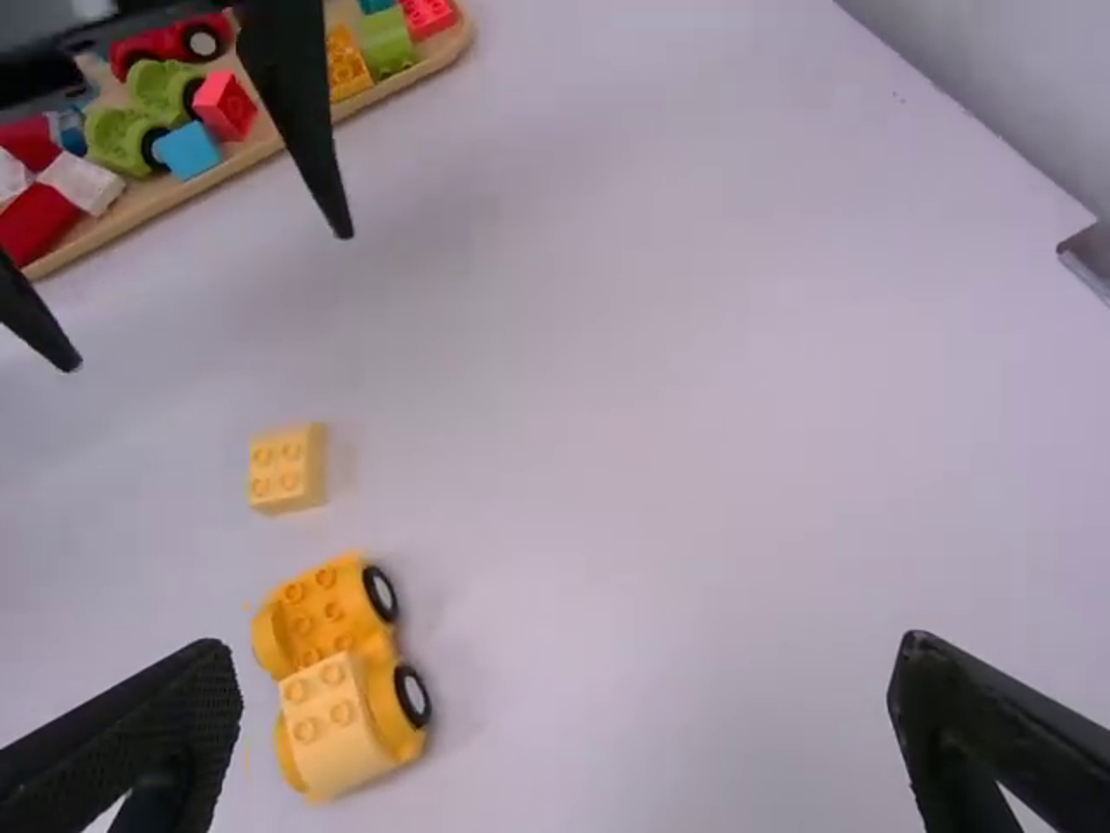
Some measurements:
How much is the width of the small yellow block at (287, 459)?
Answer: ~1.5 in
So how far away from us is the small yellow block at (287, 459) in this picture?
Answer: ~13.5 in
